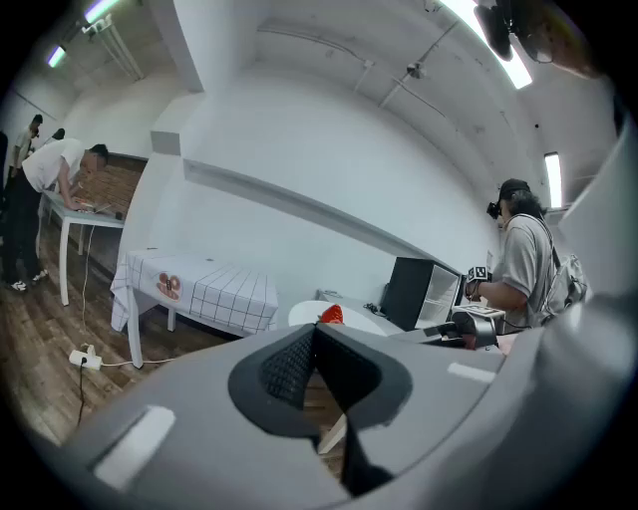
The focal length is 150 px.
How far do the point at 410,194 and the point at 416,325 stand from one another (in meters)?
1.362

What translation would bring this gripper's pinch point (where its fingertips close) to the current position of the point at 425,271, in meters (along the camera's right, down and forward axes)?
(0.678, 0.064, 0.741)

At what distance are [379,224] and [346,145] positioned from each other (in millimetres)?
831

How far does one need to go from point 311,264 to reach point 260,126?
134.0 cm

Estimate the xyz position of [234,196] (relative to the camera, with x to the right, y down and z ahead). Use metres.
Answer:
(-0.720, -0.487, 1.148)

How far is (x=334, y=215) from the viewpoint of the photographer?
1.386 meters

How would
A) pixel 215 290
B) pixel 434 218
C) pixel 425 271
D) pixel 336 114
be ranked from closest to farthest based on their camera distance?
pixel 215 290 → pixel 425 271 → pixel 336 114 → pixel 434 218

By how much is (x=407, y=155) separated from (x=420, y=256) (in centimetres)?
127.0

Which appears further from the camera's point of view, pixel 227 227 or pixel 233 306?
pixel 227 227

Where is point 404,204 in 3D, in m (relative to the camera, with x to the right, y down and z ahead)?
(0.914, -0.523, 1.445)

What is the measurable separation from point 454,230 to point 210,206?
9.675 ft

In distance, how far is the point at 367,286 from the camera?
149.2 centimetres

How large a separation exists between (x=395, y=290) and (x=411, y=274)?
0.175 meters

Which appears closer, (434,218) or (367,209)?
(367,209)

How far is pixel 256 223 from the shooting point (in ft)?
3.948

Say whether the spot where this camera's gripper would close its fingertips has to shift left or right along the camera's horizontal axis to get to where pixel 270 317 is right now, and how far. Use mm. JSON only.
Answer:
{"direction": "left", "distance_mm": 224}

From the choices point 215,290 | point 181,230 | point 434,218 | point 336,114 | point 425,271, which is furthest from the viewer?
point 434,218

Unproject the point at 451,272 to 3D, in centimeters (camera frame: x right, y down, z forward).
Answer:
(93.8, 13.6, 86.3)

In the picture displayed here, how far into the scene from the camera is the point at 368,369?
0.060 meters

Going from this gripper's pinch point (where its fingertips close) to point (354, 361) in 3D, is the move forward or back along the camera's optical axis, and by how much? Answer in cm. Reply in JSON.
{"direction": "back", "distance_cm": 4.1}

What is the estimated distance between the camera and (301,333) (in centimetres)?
9.4

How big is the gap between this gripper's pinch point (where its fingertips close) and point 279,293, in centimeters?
123.5

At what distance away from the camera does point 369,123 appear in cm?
134.5

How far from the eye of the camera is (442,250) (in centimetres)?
164.1

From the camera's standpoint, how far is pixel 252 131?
3.383 feet

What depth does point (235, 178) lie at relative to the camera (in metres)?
1.139

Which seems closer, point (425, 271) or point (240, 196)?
point (425, 271)
